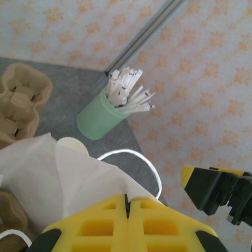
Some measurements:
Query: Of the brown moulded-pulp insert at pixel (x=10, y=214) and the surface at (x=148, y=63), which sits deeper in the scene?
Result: the surface at (x=148, y=63)
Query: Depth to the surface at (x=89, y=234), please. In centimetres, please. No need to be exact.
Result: roughly 7 cm
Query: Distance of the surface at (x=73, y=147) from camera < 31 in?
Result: yes
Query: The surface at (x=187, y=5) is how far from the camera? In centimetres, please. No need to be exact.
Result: roughly 71 cm
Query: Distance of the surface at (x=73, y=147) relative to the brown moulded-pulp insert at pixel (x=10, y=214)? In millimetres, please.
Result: roughly 186 mm
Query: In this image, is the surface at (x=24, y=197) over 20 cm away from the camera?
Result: yes
